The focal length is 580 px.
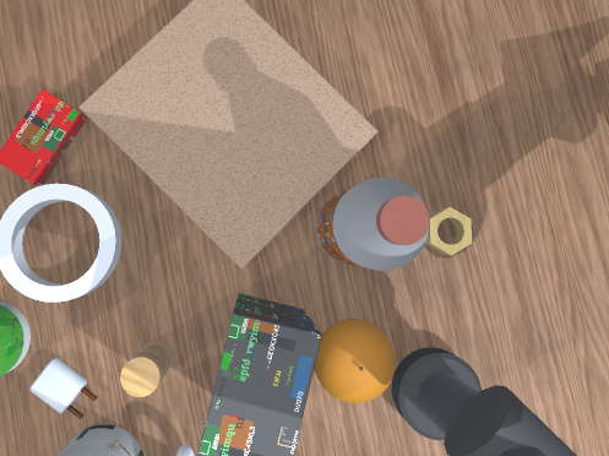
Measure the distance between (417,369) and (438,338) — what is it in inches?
1.98

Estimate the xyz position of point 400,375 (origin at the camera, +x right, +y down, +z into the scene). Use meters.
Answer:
(0.084, 0.130, 0.529)

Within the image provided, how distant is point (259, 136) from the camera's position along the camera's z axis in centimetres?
51.8

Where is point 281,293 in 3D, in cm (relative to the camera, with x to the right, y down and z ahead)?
(-2.2, 6.0, 54.4)

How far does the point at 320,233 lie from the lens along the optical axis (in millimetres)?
512

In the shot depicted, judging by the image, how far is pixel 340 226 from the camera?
16.04 inches

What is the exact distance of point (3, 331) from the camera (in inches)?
18.55

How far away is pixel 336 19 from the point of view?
0.555 metres

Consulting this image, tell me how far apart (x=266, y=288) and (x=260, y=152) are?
0.414 ft

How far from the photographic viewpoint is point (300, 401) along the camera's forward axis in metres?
0.389

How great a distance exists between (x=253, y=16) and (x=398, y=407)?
1.231ft

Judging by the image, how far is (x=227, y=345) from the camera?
385 mm

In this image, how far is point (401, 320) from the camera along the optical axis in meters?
0.553

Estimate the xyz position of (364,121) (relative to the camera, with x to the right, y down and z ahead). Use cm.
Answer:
(5.5, -9.7, 52.7)

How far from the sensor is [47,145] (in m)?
0.506
